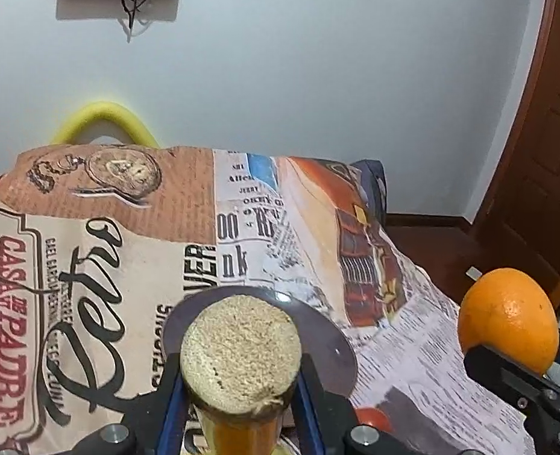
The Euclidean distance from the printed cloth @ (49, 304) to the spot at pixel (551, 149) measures 2.231 metres.
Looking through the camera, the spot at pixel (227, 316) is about 0.111 metres away.
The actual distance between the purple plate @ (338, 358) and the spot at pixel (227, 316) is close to 0.285 metres.
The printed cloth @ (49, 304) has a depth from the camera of 0.333 metres.
